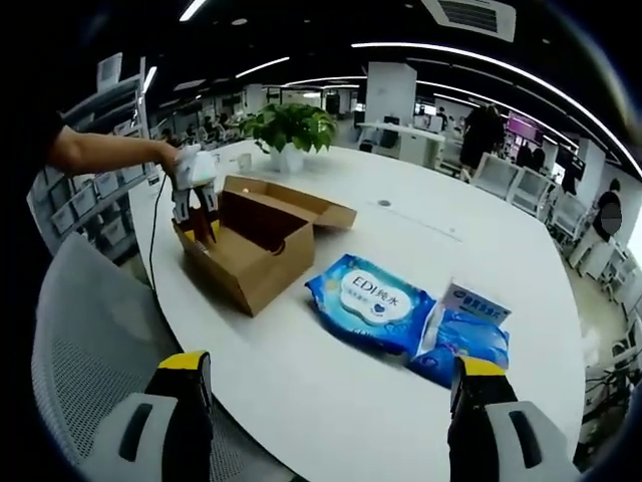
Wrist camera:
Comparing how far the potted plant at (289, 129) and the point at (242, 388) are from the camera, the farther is the potted plant at (289, 129).
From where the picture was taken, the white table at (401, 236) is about 18 inches away.
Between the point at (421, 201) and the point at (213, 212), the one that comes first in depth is the point at (213, 212).
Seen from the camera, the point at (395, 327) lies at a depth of 10 inches.
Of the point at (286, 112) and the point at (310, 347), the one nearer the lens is the point at (310, 347).
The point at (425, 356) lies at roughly 9 inches from the camera.
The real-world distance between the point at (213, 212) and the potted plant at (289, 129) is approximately 19 inches.
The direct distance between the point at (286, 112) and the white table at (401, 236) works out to 23 inches.
